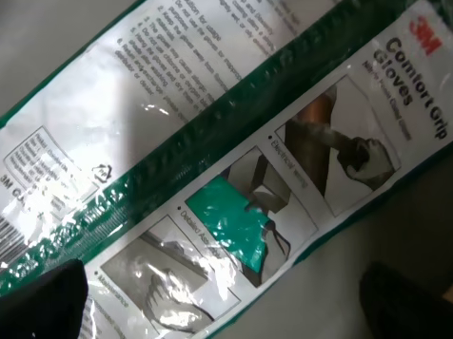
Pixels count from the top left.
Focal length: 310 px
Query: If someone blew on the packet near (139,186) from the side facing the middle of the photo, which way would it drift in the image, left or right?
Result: left
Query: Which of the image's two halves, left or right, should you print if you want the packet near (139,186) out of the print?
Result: right
